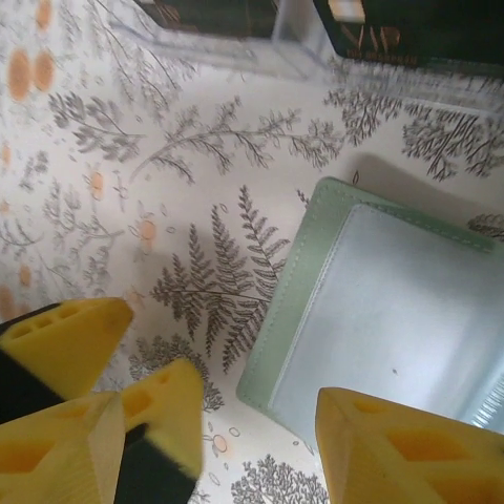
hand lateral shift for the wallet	right by 6.4 cm
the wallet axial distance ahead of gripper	5.0 cm
